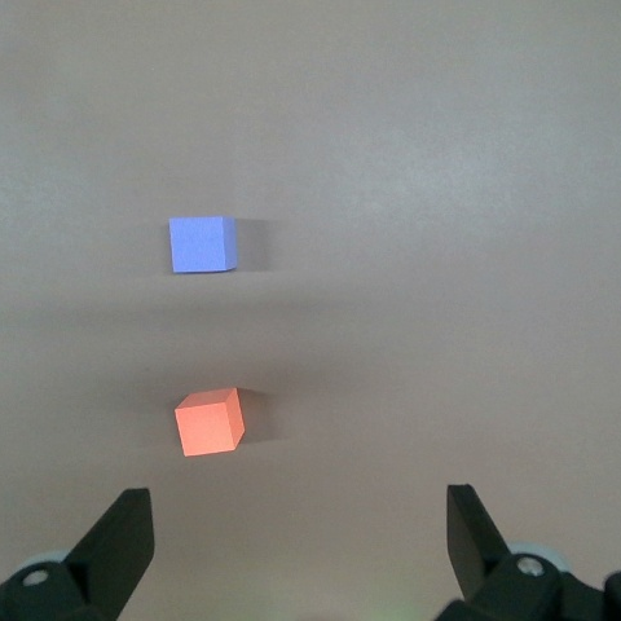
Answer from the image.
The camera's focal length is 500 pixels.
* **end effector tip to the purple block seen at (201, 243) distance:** 0.435 m
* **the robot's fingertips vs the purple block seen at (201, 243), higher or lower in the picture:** lower
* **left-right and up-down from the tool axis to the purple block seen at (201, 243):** left 0.132 m and up 0.090 m
